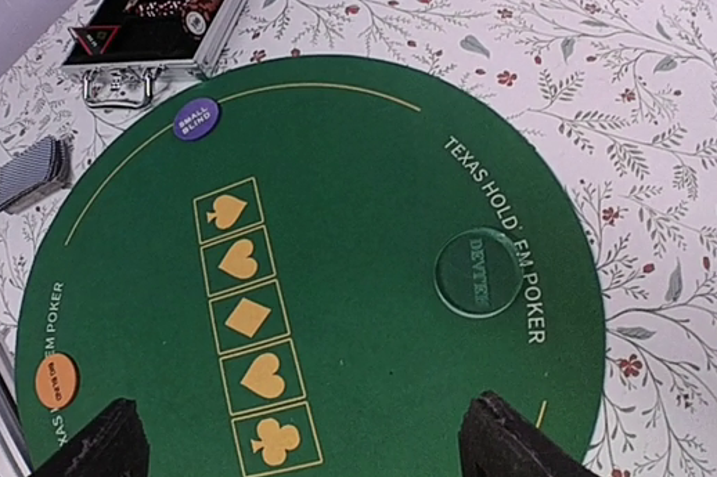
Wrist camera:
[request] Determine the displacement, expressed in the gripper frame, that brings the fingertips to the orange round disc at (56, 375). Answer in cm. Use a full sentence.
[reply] It's 20.4 cm to the left, 20.5 cm down and 17.7 cm forward.
